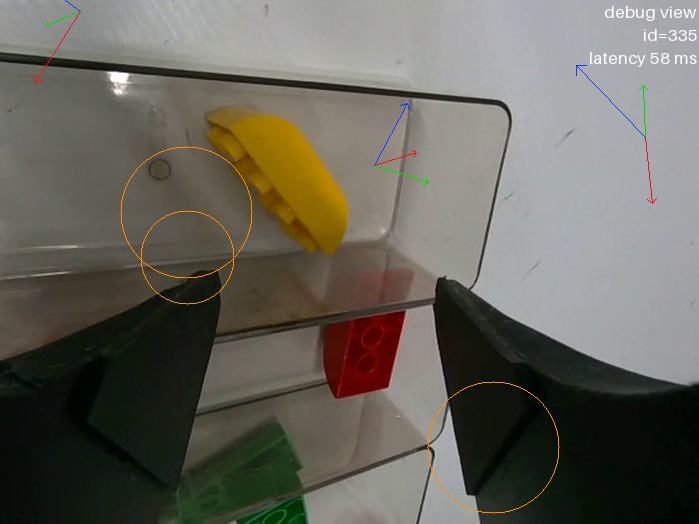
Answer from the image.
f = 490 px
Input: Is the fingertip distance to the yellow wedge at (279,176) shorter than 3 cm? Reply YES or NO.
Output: NO
